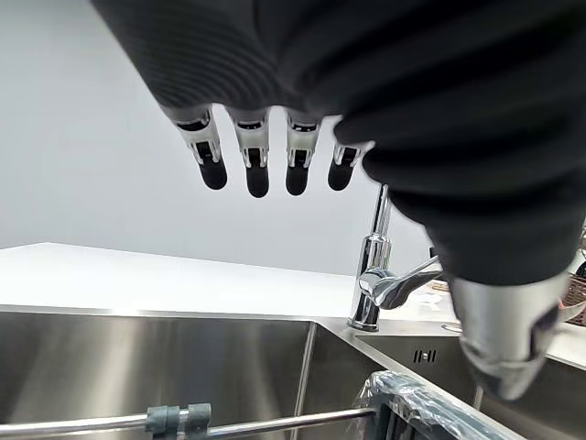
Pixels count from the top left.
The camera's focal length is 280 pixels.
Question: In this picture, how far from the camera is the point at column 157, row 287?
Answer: Approx. 500 millimeters

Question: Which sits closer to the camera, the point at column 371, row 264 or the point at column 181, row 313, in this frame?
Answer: The point at column 181, row 313

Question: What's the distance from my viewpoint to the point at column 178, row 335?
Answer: Approx. 317 millimeters

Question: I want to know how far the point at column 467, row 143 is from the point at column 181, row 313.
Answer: Approx. 339 millimeters

